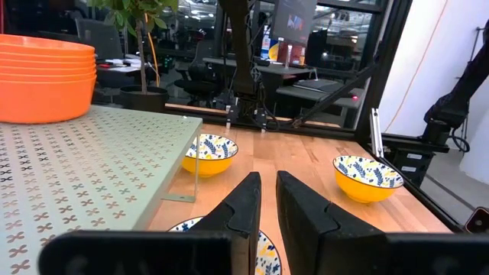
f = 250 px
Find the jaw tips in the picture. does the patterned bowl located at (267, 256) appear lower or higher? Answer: lower
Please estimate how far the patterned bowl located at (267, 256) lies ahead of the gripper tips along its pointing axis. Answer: 0.097 m
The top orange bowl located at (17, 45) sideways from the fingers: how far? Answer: left by 0.229 m
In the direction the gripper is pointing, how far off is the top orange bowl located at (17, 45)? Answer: 0.153 m
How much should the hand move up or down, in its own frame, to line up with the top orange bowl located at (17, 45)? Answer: up by 0.060 m
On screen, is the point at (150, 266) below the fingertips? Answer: yes
